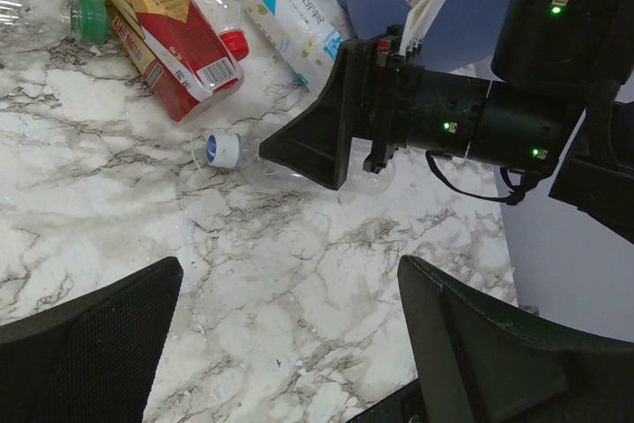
(1) Is the measured width of the white cap @ column 222, row 144 below 4.4 centimeters? Reply YES or NO.
Solution: YES
(2) Looking through the camera, how would the round blue plastic bin @ column 460, row 39 have to move, left/right, up/down and forward/back, to end up at the white cap @ column 222, row 144? (in centimeters) A rough figure will do. Use signs: + is right and down and forward.
Solution: -25, 13, -8
